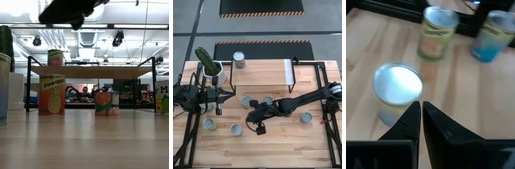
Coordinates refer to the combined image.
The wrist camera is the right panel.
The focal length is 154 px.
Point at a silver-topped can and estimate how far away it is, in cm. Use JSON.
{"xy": [397, 87], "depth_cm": 19.6}
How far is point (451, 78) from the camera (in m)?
0.340
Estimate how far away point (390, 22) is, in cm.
42.1
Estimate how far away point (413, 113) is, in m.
0.084
